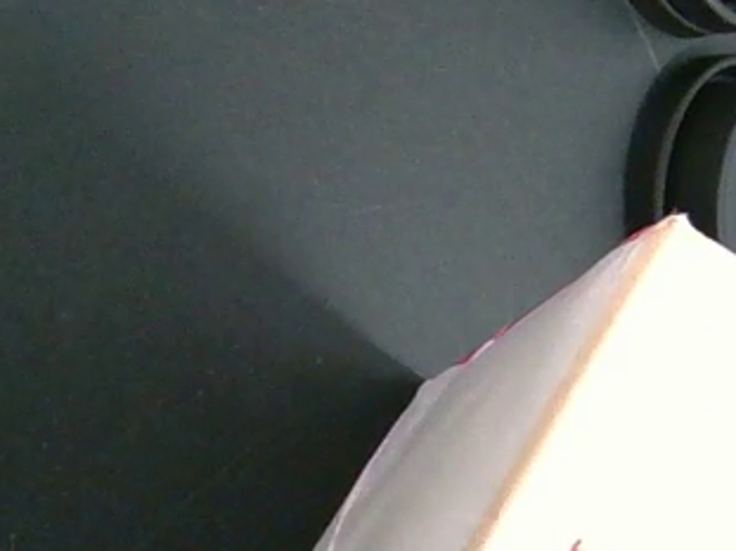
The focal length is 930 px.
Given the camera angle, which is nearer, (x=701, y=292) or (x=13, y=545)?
(x=701, y=292)

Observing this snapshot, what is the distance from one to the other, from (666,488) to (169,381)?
9.9 cm

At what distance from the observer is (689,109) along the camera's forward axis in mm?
275

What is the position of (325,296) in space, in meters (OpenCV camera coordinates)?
(-0.010, 0.005, 0.203)

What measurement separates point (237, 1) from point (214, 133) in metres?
0.03

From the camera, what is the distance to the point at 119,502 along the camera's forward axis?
0.17 metres

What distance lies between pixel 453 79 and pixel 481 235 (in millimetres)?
39

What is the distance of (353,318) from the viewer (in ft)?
0.69

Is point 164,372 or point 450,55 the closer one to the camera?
point 164,372

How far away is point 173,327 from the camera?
179mm

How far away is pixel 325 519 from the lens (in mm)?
208

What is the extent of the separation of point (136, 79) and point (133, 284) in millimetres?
38

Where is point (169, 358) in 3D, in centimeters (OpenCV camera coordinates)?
(-3.9, 1.6, 17.8)

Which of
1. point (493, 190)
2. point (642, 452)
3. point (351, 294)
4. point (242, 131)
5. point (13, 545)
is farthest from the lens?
point (493, 190)

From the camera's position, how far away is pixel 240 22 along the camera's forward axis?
0.18m

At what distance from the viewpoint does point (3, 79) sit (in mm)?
154

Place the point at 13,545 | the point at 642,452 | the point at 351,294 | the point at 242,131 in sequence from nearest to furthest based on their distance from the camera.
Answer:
the point at 642,452 → the point at 13,545 → the point at 242,131 → the point at 351,294

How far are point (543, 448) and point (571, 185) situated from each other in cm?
15.8

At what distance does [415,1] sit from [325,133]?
4.0 cm

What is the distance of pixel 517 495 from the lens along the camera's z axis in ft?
0.35

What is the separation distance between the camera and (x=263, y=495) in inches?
7.72

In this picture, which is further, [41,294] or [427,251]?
[427,251]

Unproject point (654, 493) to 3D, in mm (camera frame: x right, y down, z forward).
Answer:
(33, 25, 112)
